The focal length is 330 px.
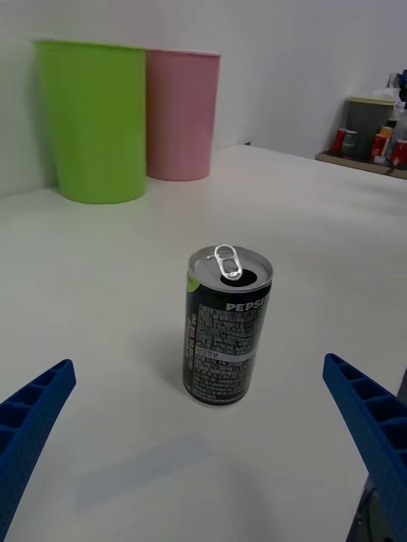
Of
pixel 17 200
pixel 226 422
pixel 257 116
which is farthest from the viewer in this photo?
pixel 257 116

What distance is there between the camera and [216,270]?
200 millimetres

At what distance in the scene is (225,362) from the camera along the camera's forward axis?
211 mm

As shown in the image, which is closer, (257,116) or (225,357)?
(225,357)

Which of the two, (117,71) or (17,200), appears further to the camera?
(17,200)

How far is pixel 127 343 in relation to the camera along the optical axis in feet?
0.92

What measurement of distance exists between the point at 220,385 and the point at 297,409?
0.199 feet

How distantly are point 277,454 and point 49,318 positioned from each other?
0.22 metres

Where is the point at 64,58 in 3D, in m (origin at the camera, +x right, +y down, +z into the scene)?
(-0.181, -0.284, 0.435)

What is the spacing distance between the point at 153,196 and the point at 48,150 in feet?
0.64

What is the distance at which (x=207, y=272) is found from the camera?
7.84 inches

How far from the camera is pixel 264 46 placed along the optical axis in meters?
0.91

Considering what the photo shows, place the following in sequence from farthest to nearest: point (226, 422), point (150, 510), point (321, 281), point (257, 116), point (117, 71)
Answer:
point (257, 116) > point (117, 71) > point (321, 281) > point (226, 422) > point (150, 510)

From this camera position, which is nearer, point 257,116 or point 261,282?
point 261,282

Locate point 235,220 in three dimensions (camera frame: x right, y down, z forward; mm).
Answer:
(51, -82, 521)

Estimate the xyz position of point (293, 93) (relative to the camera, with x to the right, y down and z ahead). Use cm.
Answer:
(31.3, -61.5, 113.3)

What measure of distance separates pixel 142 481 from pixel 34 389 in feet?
0.33

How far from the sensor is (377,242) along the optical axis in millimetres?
483

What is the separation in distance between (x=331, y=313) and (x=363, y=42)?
1.57m

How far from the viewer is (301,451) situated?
209 millimetres

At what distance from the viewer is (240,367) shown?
0.704 feet

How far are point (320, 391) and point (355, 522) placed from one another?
3.31 inches

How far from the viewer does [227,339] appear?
8.00 inches
